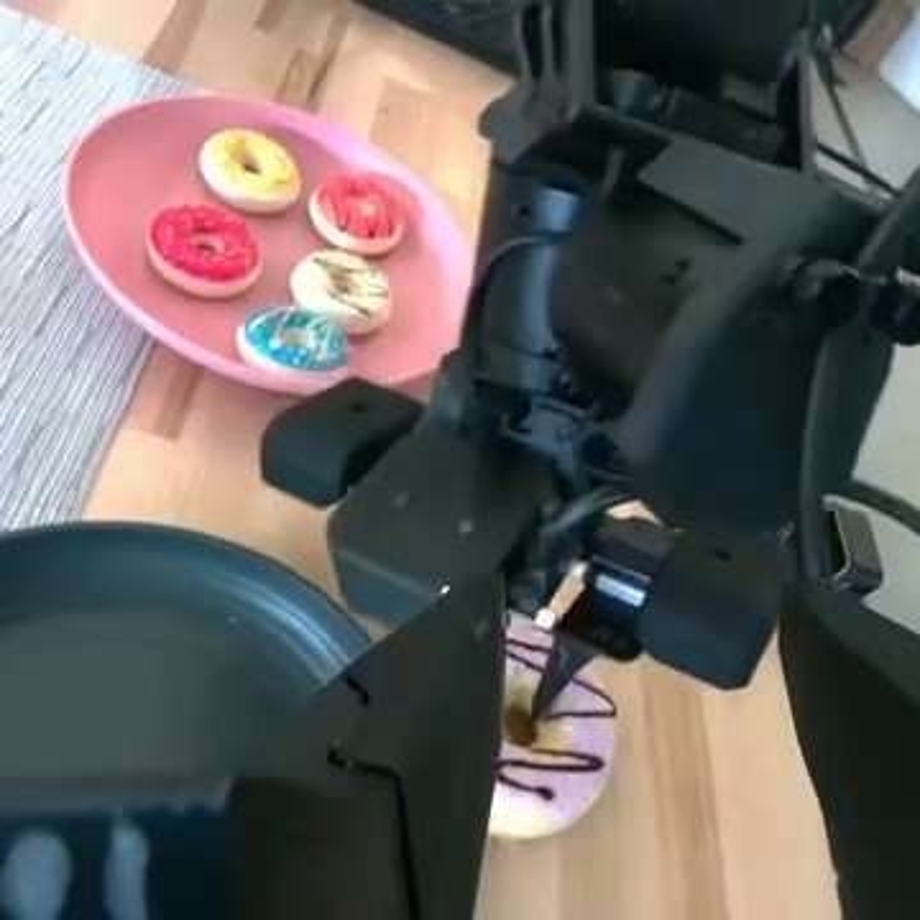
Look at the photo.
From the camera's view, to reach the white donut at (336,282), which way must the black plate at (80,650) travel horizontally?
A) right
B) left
A)
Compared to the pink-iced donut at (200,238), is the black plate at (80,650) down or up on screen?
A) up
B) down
B)
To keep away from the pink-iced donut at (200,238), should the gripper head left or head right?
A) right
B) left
A)
